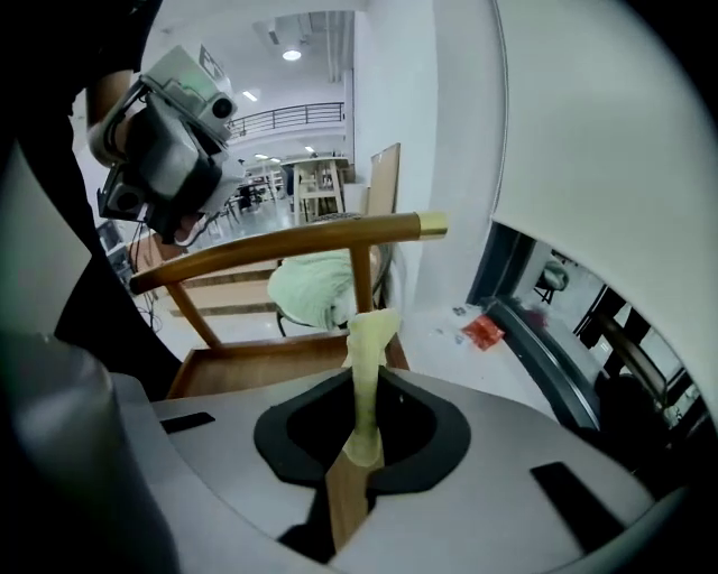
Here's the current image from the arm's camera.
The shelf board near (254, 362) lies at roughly 18 cm from the camera.
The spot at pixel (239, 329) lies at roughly 100 cm from the camera.
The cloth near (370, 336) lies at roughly 10 cm from the camera.
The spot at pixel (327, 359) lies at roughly 18 cm from the camera.
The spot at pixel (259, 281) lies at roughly 130 cm from the camera.
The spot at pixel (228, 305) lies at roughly 107 cm from the camera.
